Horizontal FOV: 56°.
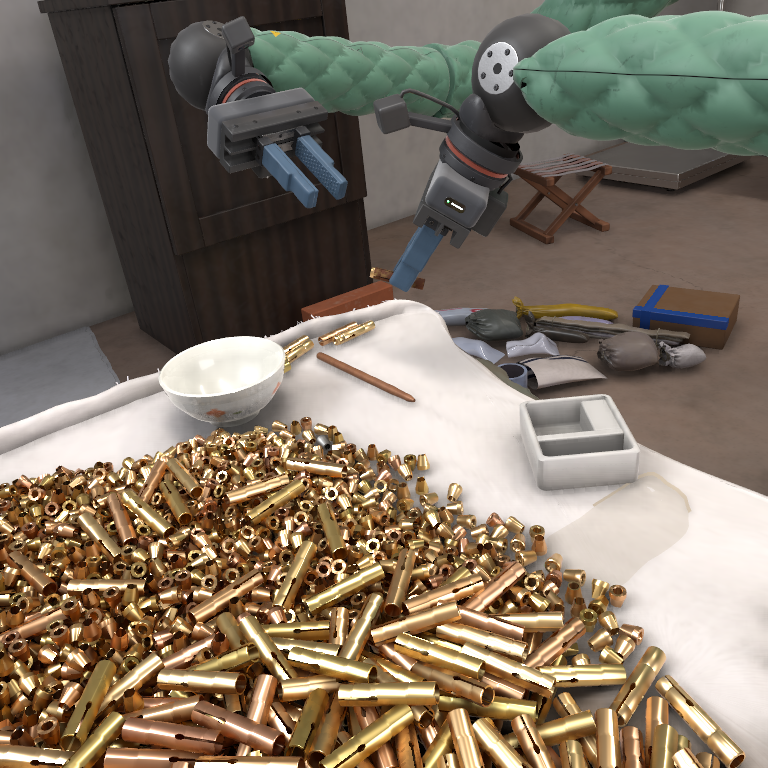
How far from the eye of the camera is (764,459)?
4.149ft

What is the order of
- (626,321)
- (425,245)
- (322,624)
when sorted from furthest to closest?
(626,321) > (425,245) > (322,624)

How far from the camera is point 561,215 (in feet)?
7.576

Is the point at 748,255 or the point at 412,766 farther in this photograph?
the point at 748,255

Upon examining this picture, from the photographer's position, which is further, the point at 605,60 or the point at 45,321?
the point at 45,321

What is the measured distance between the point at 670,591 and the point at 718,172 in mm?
2788

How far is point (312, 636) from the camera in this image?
1.392 feet

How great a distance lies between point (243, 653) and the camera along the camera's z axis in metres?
0.383

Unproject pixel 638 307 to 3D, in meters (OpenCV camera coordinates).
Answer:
(0.587, -0.177, 1.682)

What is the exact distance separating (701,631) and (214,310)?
1478 mm

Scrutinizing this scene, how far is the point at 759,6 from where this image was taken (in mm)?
2758

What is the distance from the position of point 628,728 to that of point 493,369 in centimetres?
107.7

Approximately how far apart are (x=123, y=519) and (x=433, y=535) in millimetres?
222

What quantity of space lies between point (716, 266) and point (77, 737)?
204.9 cm

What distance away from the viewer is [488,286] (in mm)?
2066

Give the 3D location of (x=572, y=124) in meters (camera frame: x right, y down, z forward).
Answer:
(0.141, -0.193, 0.543)

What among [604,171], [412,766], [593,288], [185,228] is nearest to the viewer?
[412,766]

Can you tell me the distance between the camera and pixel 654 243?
2226 millimetres

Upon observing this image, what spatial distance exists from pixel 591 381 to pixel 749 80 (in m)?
1.146

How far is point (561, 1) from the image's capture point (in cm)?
97.9

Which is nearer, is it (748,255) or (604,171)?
(748,255)

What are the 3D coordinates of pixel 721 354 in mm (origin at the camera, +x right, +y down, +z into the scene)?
(739, -65, 1596)

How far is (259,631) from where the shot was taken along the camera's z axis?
41.0cm
